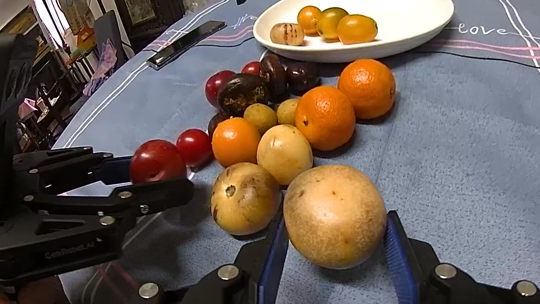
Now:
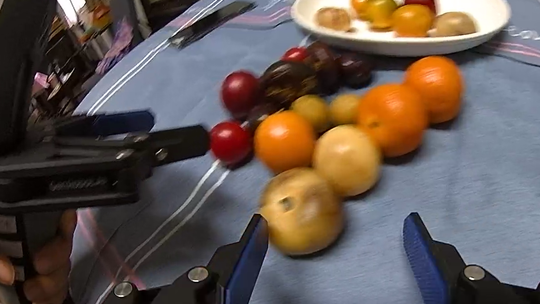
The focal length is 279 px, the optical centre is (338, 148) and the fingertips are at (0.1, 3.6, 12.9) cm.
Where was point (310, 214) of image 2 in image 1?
[246, 198]
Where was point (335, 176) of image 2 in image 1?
[269, 167]
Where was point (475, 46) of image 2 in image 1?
[417, 46]
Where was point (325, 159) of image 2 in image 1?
[262, 153]
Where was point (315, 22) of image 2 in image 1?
[270, 38]
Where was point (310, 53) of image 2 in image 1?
[262, 66]
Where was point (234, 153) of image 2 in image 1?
[198, 155]
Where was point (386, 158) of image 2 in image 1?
[317, 151]
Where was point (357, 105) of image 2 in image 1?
[296, 107]
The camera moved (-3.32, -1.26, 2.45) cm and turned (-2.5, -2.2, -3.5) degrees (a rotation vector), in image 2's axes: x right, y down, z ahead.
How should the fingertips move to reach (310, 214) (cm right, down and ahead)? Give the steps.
In image 1: (246, 198)
Lens distortion: too large to triangulate
Depth ≈ 12.5 cm
Right of the camera ≈ -1.3 cm
Down from the camera ≈ 3.1 cm
From the fingertips = (right, down, depth) - fingertips = (-1.3, 3.1, 12.5) - (0.1, 3.6, 12.9) = (-1.4, -0.5, -0.4) cm
Would closing now pinch that exact spot? yes
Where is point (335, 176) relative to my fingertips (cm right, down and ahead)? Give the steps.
In image 1: (269, 167)
Lens distortion: small
With the camera's turn undone = (269, 167) rotated by (2.5, 2.2, 3.5) degrees = (280, 151)
Parallax in x = 280 - 335 = -55 px
Pixels from centre = 280 - 338 = -58 px
Depth = (focal length × move right - pixels from centre × move ahead) / parallax = (279 × (-3.32) - (-58) × 2.45) / (-55) = (-926.28 - (-142.1)) / (-55) = -784.18 / (-55) = 14.3 cm
Right of the camera = (x - centre x) × depth / focal length = (335 - 338) × 14.3 / 279 = -0.2 cm
Down from the camera = (y - centre y) × depth / focal length = (176 - 148) × 14.3 / 279 = 1.4 cm
From the fingertips = (right, down, depth) - fingertips = (-0.2, 1.4, 14.3) - (0.1, 3.6, 12.9) = (-0.3, -2.2, 1.4) cm
Would closing now pinch that exact spot? no
